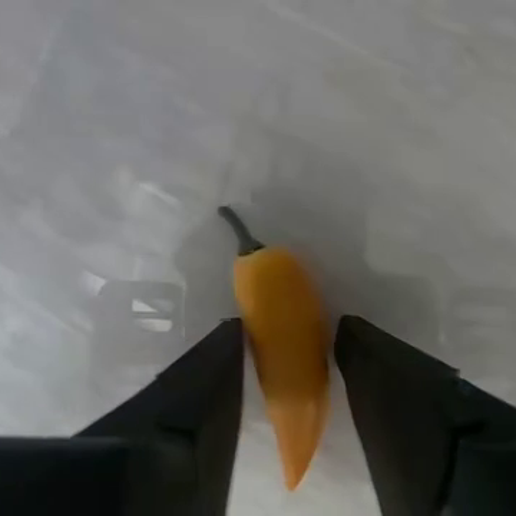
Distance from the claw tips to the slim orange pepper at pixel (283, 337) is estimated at 1.6 centimeters.
